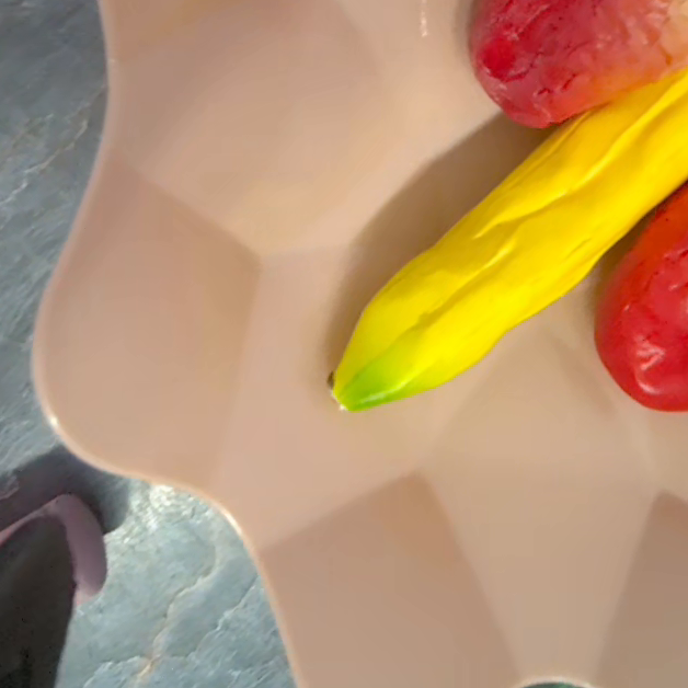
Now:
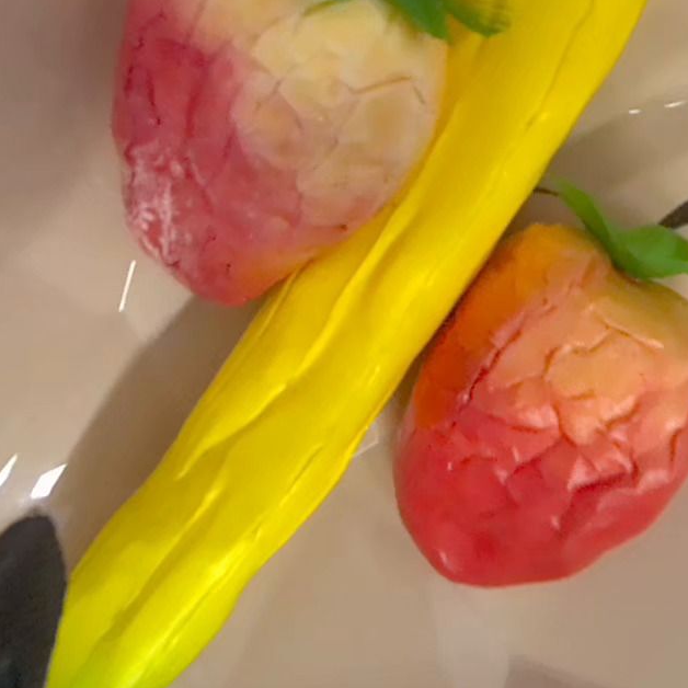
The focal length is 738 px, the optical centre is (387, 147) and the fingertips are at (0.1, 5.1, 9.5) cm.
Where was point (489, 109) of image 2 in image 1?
out of view
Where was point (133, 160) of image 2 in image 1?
out of view
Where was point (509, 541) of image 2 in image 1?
out of view
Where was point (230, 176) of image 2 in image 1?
out of view
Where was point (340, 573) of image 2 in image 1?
[537, 379]
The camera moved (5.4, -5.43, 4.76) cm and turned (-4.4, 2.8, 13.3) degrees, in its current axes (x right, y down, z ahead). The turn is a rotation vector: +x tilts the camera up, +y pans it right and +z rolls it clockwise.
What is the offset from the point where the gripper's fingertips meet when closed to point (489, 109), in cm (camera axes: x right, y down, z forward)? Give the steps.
In image 1: out of view, so can't triangulate
Depth by eye ≈ 12.4 cm
Right of the camera = (x − centre x) × depth ÷ focal length = (489 − 387) × 12.4 ÷ 738 = 1.7 cm
Down from the camera = (y − centre y) × depth ÷ focal length = (109 − 147) × 12.4 ÷ 738 = -0.6 cm
From the fingertips = (right, down, depth) − fingertips = (1.7, -0.6, 12.4) − (0.1, 5.1, 9.5) = (1.6, -5.7, 2.9) cm
Between the fingers? no
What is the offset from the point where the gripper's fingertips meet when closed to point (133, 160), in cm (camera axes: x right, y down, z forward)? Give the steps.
In image 1: out of view, so can't triangulate
Depth by eye ≈ 11.8 cm
Right of the camera = (x − centre x) × depth ÷ focal length = (133 − 387) × 11.8 ÷ 738 = -4.1 cm
Down from the camera = (y − centre y) × depth ÷ focal length = (160 − 147) × 11.8 ÷ 738 = 0.2 cm
From the fingertips = (right, down, depth) − fingertips = (-4.1, 0.2, 11.8) − (0.1, 5.1, 9.5) = (-4.2, -4.9, 2.3) cm
Between the fingers? no
